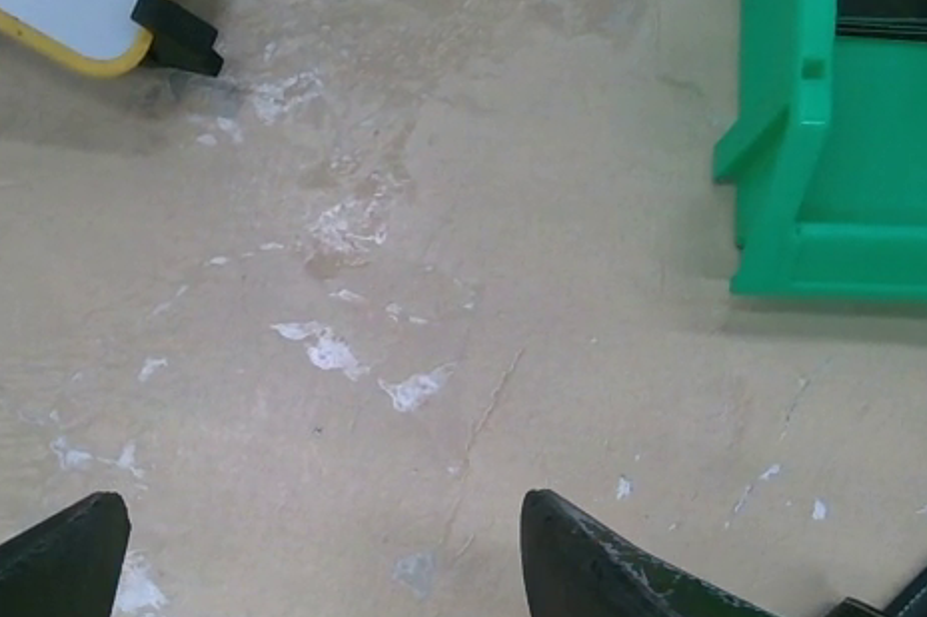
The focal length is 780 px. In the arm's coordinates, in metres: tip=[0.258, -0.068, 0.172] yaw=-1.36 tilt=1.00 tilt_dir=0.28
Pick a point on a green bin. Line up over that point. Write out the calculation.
Green bin: pixel (858, 150)
Going straight down, the gripper lands at: (381, 507)
Gap right in the image ≈ 0.188 m
Gap up in the image ≈ 0.136 m
Image right, in the arm's axes = (cos(yaw), sin(yaw)) = (cos(-1.36), sin(-1.36)) = (0.209, -0.978)
Image up, in the arm's axes = (-sin(yaw), cos(yaw)) = (0.978, 0.209)
Move = gap right · image right + gap up · image up = 0.188 · (0.209, -0.978) + 0.136 · (0.978, 0.209) = (0.172, -0.155) m
New position = tip + move = (0.258, -0.068) + (0.172, -0.155) = (0.430, -0.223) m
Distance to move = √(0.172² + (-0.155)²) = 0.232 m
Lined up before the move (within 0.02 m)? 0.232 ≥ 0.02, so no
